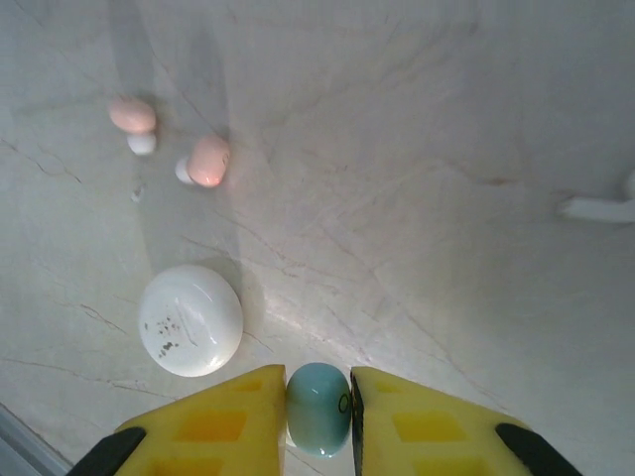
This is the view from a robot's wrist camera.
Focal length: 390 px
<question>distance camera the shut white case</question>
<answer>about 6.3 inches</answer>
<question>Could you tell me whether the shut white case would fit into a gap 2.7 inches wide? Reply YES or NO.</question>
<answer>YES</answer>
